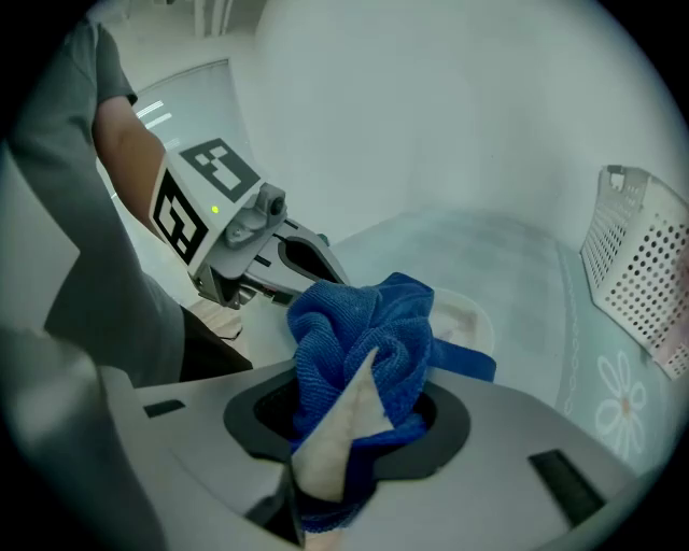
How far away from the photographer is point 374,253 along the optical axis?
0.291 meters

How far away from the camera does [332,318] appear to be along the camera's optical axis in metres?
0.095

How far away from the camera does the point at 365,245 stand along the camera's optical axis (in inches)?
12.43

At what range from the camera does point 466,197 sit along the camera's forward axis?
0.401 metres

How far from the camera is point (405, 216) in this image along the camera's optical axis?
0.400 m

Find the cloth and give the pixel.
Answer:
(361, 329)

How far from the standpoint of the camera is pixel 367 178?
0.677 metres

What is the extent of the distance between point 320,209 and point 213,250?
1160 mm

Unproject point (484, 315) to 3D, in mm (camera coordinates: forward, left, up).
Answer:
(149, -158, -45)

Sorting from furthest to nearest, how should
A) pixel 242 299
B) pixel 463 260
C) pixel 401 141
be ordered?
pixel 401 141
pixel 463 260
pixel 242 299

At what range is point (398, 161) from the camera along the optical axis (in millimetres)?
520

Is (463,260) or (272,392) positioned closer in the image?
(272,392)

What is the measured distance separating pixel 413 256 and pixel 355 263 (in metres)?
0.101

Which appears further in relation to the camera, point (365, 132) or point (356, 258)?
point (365, 132)

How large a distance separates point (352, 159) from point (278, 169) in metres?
1.155

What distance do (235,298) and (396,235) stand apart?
30.7cm

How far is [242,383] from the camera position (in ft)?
0.202

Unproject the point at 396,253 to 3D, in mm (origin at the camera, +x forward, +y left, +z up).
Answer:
(279, -90, 40)
